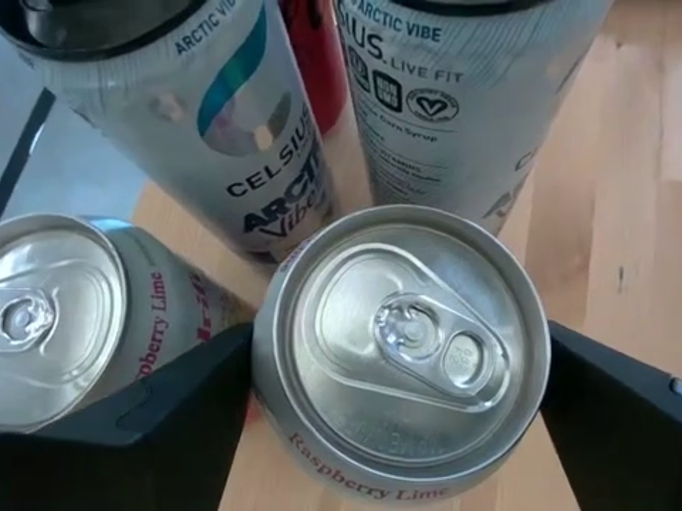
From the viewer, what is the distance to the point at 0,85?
1.556m

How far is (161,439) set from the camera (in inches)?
2.52

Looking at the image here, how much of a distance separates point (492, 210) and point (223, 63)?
93 millimetres

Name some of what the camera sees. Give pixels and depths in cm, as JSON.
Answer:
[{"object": "pink can", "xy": [399, 341], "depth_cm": 8.8}]

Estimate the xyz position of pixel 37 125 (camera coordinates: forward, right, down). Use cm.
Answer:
(147.5, -98.2, -42.1)

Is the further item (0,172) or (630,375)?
(0,172)

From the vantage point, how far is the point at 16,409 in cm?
10.3

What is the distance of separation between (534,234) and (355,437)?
0.327 m

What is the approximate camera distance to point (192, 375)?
0.077 meters

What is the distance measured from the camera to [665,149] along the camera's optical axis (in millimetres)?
375

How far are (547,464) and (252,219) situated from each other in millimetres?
283

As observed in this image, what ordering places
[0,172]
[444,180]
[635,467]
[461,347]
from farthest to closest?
[0,172] > [444,180] > [461,347] > [635,467]

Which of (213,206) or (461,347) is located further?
(213,206)

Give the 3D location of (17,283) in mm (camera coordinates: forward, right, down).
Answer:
(115, -82, 7)

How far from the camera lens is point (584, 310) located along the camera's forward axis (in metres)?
0.344

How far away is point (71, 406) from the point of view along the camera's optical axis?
0.100m

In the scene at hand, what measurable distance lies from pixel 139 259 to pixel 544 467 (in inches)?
12.22

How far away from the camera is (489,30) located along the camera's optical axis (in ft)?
0.257
